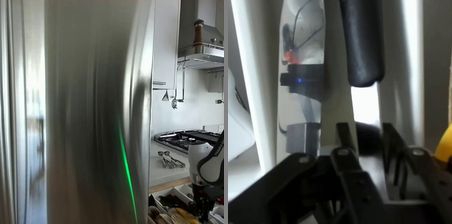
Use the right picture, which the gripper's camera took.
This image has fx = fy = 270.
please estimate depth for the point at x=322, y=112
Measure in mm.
~193 millimetres

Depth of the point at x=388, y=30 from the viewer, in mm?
~168 millimetres

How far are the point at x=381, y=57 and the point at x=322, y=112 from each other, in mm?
~66 millimetres

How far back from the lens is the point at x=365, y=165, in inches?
~6.3 inches

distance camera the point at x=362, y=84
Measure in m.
~0.149 metres

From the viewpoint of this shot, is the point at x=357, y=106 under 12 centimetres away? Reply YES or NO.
NO

